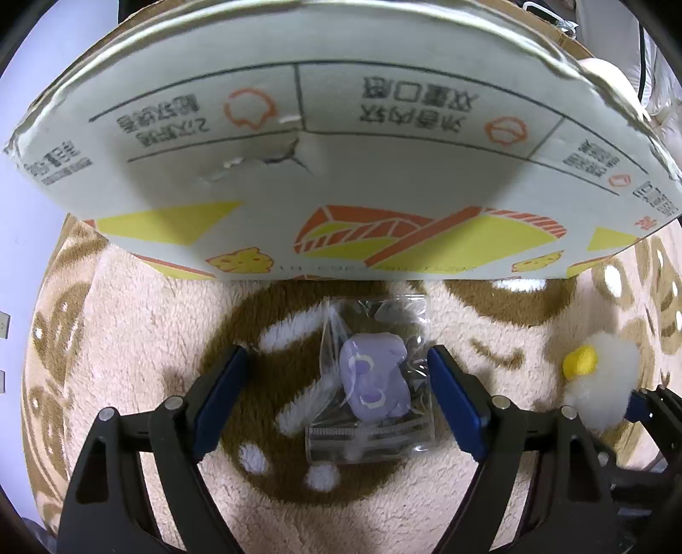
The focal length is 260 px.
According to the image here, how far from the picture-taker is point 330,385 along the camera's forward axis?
4.25 inches

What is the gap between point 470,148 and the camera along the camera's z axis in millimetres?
36

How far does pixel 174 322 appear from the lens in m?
0.12

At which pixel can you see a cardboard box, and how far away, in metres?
(333,141), 0.038 metres

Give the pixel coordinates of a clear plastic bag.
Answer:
[375,383]

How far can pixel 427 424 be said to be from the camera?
0.10 metres

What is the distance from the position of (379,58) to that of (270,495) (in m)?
0.15

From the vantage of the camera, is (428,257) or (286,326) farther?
(286,326)

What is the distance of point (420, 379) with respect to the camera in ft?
0.36

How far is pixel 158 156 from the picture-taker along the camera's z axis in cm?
3.6

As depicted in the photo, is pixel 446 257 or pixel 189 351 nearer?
pixel 446 257

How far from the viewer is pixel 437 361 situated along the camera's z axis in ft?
0.32

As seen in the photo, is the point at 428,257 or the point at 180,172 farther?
the point at 428,257

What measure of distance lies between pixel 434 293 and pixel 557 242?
0.211ft

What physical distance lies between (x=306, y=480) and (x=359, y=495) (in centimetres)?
2.6

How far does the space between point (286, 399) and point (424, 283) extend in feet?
0.28

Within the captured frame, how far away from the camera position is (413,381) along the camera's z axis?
10.9 cm

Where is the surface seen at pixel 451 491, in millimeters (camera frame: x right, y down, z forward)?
(56, 106, 89)

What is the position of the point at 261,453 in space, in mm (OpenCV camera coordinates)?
(-35, 80, 97)
